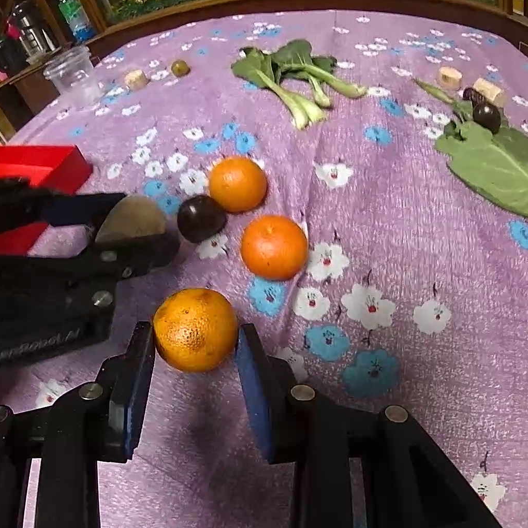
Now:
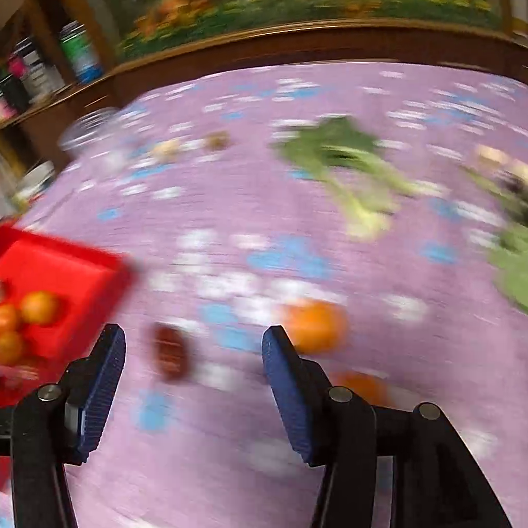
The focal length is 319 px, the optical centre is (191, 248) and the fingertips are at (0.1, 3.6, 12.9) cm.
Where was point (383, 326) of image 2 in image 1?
[312, 189]
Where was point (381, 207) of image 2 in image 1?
[322, 103]
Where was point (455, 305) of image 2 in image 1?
[396, 178]
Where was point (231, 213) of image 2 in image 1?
[180, 117]
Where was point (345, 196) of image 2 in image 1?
[288, 98]
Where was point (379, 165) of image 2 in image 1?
[323, 74]
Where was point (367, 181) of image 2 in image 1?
[312, 88]
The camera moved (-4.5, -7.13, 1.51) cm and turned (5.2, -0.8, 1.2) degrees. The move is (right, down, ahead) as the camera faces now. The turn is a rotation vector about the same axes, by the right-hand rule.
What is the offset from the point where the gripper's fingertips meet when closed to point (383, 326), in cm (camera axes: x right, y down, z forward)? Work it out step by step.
In image 1: (312, 189)
Lens distortion: too large to triangulate
Depth by eye: about 17.2 cm
Right of the camera: about 12.2 cm
Down from the camera: about 5.0 cm
Offset = (right, down, depth) - fingertips = (12.2, 5.0, 17.2) - (0.1, 3.6, 12.9) = (12.1, 1.4, 4.3) cm
Is that point where the fingertips would close? no
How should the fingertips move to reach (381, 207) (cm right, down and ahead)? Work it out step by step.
In image 1: (322, 103)
Lens distortion: too large to triangulate
Depth by eye: about 22.8 cm
Right of the camera: about 15.7 cm
Down from the camera: about -3.4 cm
Offset = (right, down, depth) - fingertips = (15.7, -3.4, 22.8) - (0.1, 3.6, 12.9) = (15.6, -7.0, 9.9) cm
Is that point where the fingertips would close? no
